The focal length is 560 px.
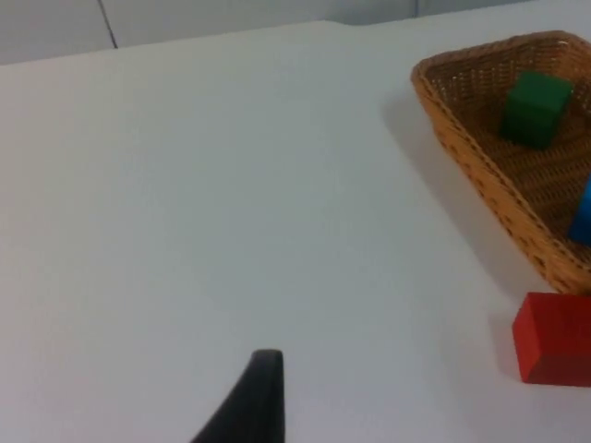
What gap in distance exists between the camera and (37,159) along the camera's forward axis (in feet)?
1.907

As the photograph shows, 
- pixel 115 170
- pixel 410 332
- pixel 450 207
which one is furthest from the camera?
pixel 115 170

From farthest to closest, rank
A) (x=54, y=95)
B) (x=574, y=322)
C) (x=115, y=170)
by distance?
(x=54, y=95), (x=115, y=170), (x=574, y=322)

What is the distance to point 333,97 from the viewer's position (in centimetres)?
63.7

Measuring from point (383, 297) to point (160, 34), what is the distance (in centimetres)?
45.8

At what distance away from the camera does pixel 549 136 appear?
539mm

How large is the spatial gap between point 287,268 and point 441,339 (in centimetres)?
13.8

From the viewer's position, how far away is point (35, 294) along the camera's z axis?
1.547 ft

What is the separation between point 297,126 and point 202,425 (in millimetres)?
330

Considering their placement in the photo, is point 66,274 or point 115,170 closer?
point 66,274

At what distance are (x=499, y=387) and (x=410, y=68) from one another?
39.7cm

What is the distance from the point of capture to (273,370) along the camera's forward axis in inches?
4.08

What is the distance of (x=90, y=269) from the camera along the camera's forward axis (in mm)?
488

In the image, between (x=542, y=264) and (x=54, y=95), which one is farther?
(x=54, y=95)

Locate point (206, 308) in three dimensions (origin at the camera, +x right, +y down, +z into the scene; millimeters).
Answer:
(-75, 62, 459)

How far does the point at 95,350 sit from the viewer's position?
17.20 inches

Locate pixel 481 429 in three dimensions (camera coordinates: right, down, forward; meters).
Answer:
(0.125, 0.135, 0.391)

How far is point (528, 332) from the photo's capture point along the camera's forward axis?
1.312ft

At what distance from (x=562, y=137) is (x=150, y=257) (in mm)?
414

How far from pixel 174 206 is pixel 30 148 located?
0.182m

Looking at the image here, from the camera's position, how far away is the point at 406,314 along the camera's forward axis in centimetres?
45.1

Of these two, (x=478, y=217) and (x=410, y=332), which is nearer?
(x=410, y=332)

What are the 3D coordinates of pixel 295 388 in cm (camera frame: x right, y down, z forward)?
(-0.2, 11.4, 41.3)
